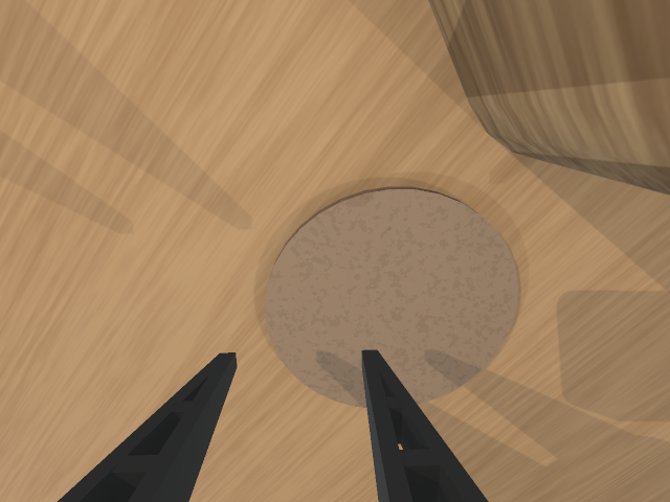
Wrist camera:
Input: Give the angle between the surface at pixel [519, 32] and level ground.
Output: 90°.
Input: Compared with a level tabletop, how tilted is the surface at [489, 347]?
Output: 0°.
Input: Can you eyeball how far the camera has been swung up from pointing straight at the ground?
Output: 23°.
